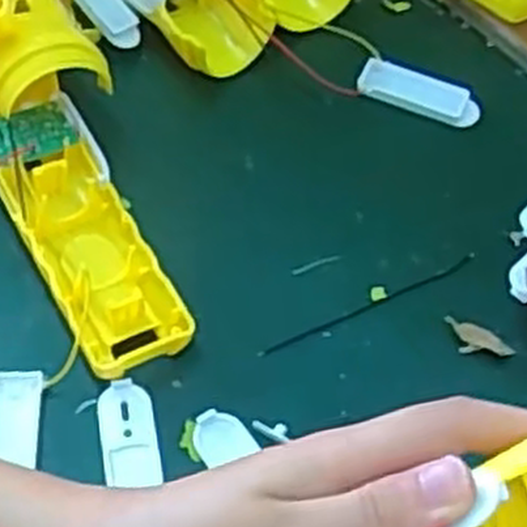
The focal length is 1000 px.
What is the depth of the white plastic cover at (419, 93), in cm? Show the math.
Opposite edges: (360, 73), (480, 114)
Physical size ≈ 6.2 cm
Size in the image = √((480 - 360)² + (114 - 73)²) = 127 px
Depth = focal length × physical size / size in the image = 1000 × 6.2 / 127 = 48.8 cm
